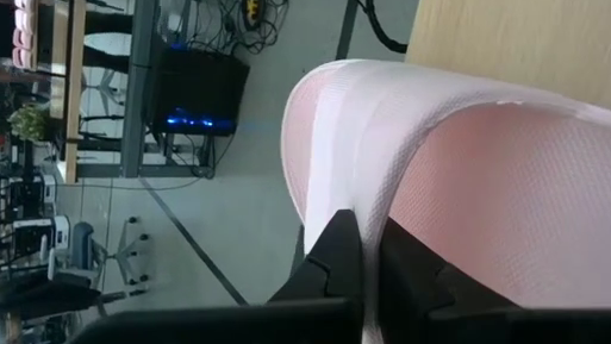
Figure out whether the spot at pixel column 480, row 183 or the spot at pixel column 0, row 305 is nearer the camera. The spot at pixel column 480, row 183 is the nearer one.
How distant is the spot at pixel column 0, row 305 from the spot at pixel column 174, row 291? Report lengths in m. About 1.32 metres, straight-line.
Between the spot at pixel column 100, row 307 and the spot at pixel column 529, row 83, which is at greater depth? It's the spot at pixel column 100, row 307.
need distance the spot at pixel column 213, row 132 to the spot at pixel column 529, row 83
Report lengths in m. Straight line: 2.28 metres.
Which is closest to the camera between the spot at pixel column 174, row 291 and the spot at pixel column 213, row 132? Going with the spot at pixel column 213, row 132.
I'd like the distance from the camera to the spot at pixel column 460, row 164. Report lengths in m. Close to 0.15 metres.
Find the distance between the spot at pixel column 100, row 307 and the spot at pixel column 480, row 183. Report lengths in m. The distance is about 4.03 metres.
